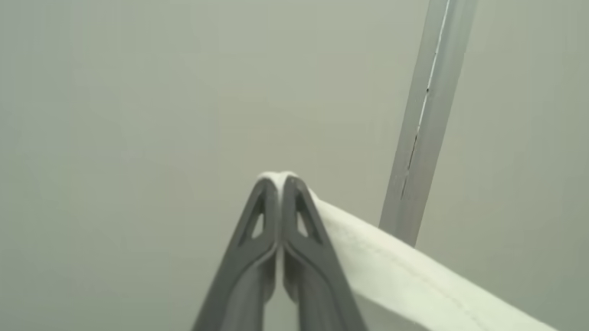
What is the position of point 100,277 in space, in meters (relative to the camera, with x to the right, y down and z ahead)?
(-0.287, 0.166, 0.529)

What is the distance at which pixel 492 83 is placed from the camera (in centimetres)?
62.5

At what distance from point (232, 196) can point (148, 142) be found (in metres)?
0.143

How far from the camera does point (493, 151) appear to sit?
0.652 metres

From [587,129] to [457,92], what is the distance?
0.919 feet

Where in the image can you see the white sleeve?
(466, 319)

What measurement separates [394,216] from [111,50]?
1.627 feet

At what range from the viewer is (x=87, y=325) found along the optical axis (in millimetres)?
540

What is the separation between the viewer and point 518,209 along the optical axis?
2.267ft

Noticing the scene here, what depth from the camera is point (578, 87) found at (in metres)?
0.668

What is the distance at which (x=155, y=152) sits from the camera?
1.683ft

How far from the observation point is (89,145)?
488mm

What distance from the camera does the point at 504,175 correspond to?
0.668 m

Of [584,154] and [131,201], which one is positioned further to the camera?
[584,154]

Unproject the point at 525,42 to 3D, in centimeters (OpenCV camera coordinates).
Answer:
(37.1, -19.9, 62.3)

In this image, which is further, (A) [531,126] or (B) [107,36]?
(A) [531,126]

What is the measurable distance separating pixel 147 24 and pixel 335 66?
0.267m

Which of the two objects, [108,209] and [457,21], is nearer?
[108,209]
